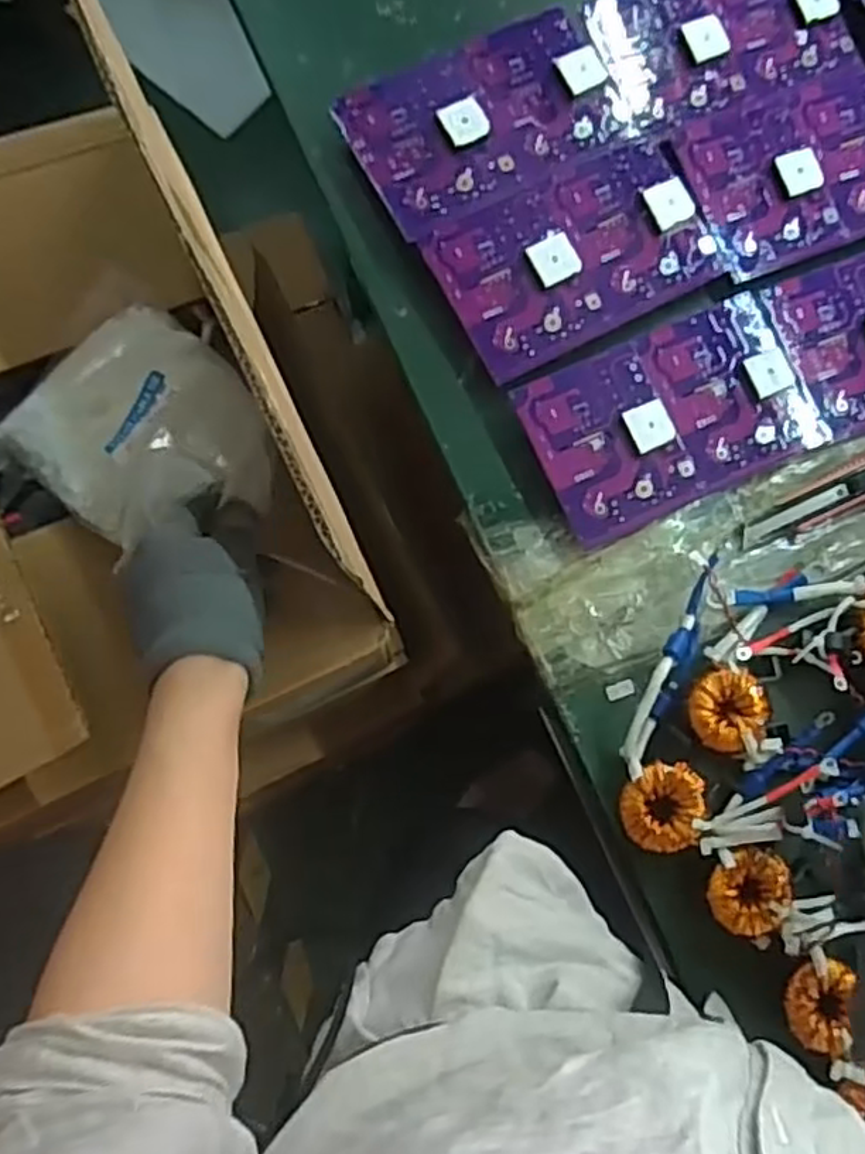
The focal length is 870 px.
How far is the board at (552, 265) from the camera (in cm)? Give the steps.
Edges: (455, 317), (692, 195)
Real size: about 19.3 cm
Size in pixels = sqrt((692 - 455)^2 + (317 - 195)^2) = 267 px
Distance from the camera = focal length * real size / size in pixels = 870 * 19.3 / 267 = 62.9 cm
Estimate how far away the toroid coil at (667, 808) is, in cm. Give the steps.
Edges: (662, 760), (662, 854)
Real size: about 6.4 cm
Size in pixels = 854 - 760 = 94 px
Distance from the camera = focal length * real size / size in pixels = 870 * 6.4 / 94 = 59.2 cm
